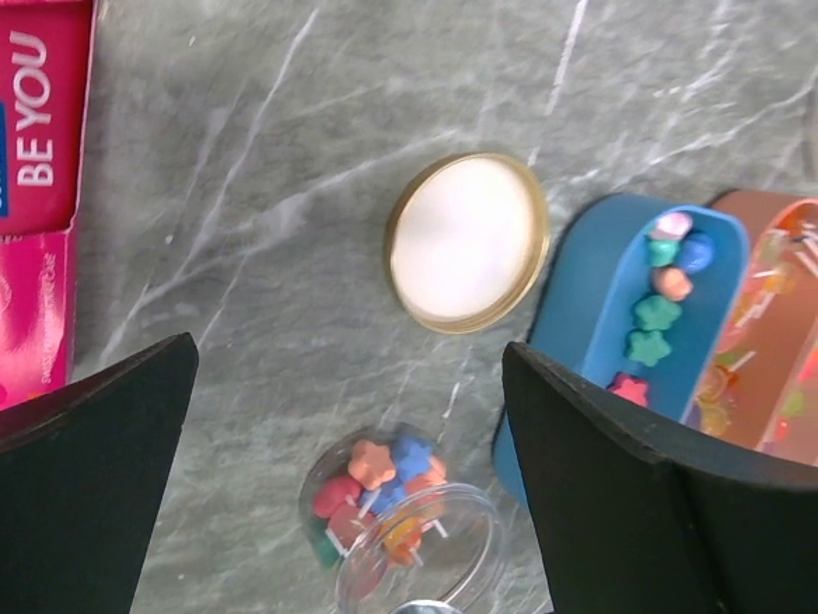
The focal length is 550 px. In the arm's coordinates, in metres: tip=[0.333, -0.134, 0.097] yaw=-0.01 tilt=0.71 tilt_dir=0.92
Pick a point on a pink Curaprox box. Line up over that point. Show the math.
Pink Curaprox box: at (7, 9)
Where the gripper would land: (258, 265)
Offset right in the image ≈ -0.070 m
Offset up in the image ≈ 0.086 m
Image right, in the arm's axes = (cos(yaw), sin(yaw)) = (cos(-0.01), sin(-0.01)) = (1.000, -0.010)
Image up, in the arm's axes = (-sin(yaw), cos(yaw)) = (0.010, 1.000)
Move = offset right · image right + offset up · image up = -0.070 · (1.000, -0.010) + 0.086 · (0.010, 1.000) = (-0.069, 0.087) m
Goal = tip + move = (0.333, -0.134) + (-0.069, 0.087) = (0.264, -0.047) m
Distance to move = √((-0.069)² + 0.087²) = 0.111 m
Lined up already (within 0.02 m)? 0.111 ≥ 0.02, so no
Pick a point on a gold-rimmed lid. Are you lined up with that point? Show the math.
Gold-rimmed lid: at (451, 217)
Where the gripper would land: (258, 265)
Offset right in the image ≈ 0.090 m
Offset up in the image ≈ 0.013 m
Image right, in the arm's axes = (cos(yaw), sin(yaw)) = (cos(-0.01), sin(-0.01)) = (1.000, -0.010)
Image up, in the arm's axes = (-sin(yaw), cos(yaw)) = (0.010, 1.000)
Move = offset right · image right + offset up · image up = 0.090 · (1.000, -0.010) + 0.013 · (0.010, 1.000) = (0.090, 0.012) m
Goal = tip + move = (0.333, -0.134) + (0.090, 0.012) = (0.423, -0.122) m
Distance to move = √(0.090² + 0.012²) = 0.091 m
Lined up (within 0.02 m)? 0.091 ≥ 0.02, so no
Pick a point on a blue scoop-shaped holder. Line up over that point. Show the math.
Blue scoop-shaped holder: at (601, 271)
Where the gripper would land: (258, 265)
Offset right in the image ≈ 0.153 m
Offset up in the image ≈ -0.010 m
Image right, in the arm's axes = (cos(yaw), sin(yaw)) = (cos(-0.01), sin(-0.01)) = (1.000, -0.010)
Image up, in the arm's axes = (-sin(yaw), cos(yaw)) = (0.010, 1.000)
Move = offset right · image right + offset up · image up = 0.153 · (1.000, -0.010) + (-0.010) · (0.010, 1.000) = (0.153, -0.012) m
Goal = tip + move = (0.333, -0.134) + (0.153, -0.012) = (0.486, -0.146) m
Distance to move = √(0.153² + (-0.012)²) = 0.153 m
Lined up already (within 0.02 m)? 0.153 ≥ 0.02, so no
